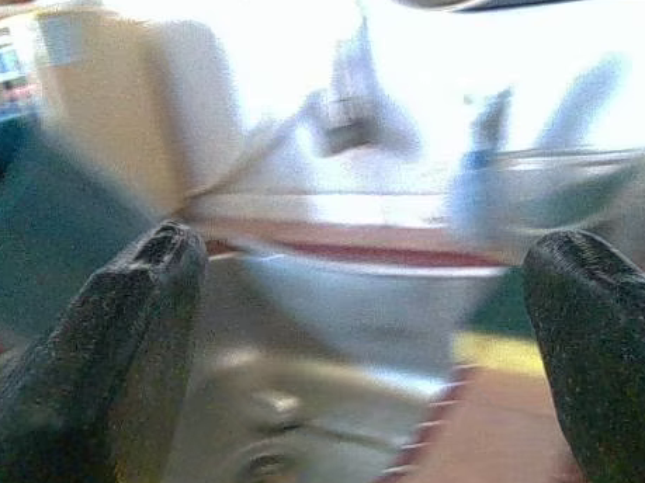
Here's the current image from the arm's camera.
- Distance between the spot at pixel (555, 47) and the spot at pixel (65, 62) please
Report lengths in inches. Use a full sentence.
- As the crow flies, the spot at pixel (555, 47) to the spot at pixel (65, 62) is 19.9 inches.
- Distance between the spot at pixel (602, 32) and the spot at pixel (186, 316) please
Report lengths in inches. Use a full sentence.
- As the crow flies, the spot at pixel (602, 32) to the spot at pixel (186, 316) is 18.9 inches.
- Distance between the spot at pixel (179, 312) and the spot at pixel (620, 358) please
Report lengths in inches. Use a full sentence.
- As the crow flies, the spot at pixel (179, 312) to the spot at pixel (620, 358) is 2.4 inches.
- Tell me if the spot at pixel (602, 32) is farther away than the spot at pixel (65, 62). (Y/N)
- N
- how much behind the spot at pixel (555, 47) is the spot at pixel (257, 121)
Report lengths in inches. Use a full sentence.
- Measured from the camera, the spot at pixel (257, 121) sits behind the spot at pixel (555, 47) by 8.2 inches.
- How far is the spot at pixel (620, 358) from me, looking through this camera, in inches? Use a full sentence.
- From where the picture was taken, the spot at pixel (620, 358) is about 2.8 inches away.
